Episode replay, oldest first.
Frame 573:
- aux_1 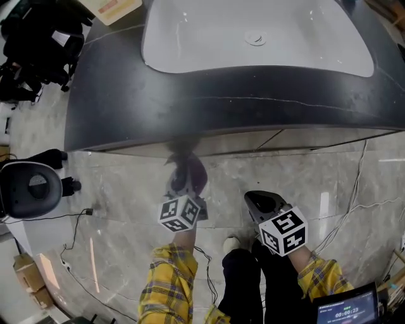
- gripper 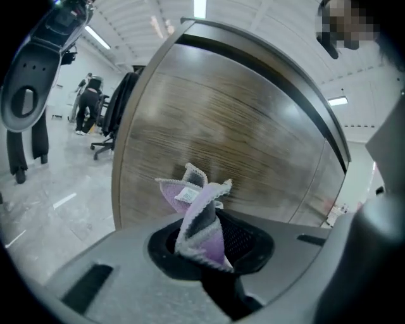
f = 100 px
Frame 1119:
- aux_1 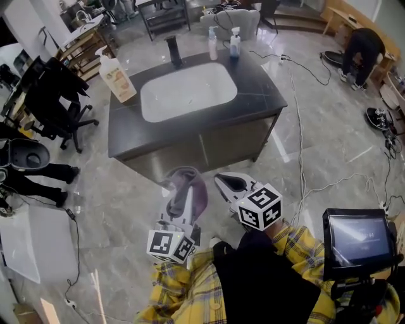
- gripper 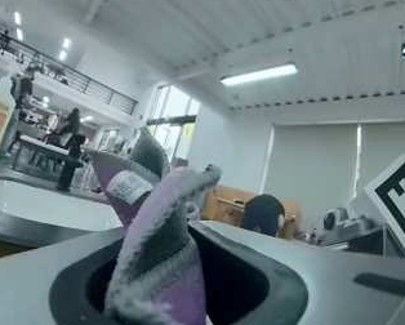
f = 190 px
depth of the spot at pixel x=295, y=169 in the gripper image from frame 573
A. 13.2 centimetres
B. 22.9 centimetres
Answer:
B. 22.9 centimetres
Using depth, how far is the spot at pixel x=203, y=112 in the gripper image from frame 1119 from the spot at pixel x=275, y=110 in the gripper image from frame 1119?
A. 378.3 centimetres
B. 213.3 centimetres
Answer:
B. 213.3 centimetres
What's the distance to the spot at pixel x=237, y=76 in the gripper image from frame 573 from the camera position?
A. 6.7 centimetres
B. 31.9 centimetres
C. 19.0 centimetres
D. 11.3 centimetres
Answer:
C. 19.0 centimetres
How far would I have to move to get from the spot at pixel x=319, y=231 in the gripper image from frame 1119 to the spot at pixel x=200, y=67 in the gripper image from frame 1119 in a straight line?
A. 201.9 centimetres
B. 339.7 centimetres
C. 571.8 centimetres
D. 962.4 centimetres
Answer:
B. 339.7 centimetres
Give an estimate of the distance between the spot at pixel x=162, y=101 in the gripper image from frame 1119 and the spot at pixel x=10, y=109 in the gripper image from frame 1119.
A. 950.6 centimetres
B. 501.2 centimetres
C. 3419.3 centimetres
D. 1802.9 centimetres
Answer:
B. 501.2 centimetres
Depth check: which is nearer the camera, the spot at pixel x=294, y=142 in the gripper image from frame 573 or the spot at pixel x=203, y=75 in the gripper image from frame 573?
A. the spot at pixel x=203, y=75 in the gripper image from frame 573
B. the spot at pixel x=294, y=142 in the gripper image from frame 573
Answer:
A. the spot at pixel x=203, y=75 in the gripper image from frame 573
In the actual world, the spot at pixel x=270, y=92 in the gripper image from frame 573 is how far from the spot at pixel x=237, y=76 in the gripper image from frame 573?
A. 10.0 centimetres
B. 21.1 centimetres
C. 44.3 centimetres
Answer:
A. 10.0 centimetres
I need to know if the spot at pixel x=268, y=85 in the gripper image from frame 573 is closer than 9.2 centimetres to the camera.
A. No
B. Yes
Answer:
A. No
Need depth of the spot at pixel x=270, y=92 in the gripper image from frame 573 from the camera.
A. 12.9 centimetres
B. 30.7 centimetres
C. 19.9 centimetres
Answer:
C. 19.9 centimetres
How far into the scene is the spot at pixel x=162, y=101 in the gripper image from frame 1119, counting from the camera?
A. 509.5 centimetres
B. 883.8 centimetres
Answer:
A. 509.5 centimetres
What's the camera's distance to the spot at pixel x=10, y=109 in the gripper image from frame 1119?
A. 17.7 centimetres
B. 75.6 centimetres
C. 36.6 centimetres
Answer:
C. 36.6 centimetres
